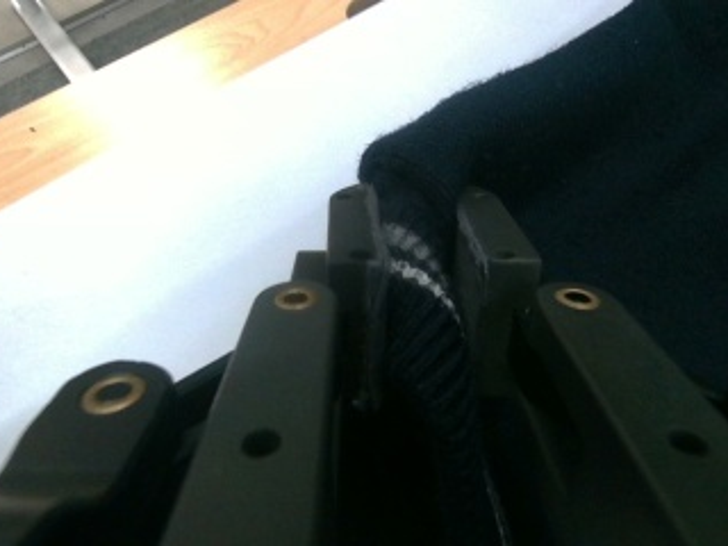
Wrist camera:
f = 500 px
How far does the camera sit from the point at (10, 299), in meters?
0.240 m.
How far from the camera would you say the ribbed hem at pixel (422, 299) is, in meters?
Close to 0.093 m.
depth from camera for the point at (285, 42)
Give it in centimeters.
About 36.0 cm.
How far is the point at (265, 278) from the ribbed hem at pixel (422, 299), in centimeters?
They're about 16.1 cm apart.
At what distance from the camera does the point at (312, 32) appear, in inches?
I'd say 14.4 in.
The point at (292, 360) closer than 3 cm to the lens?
no
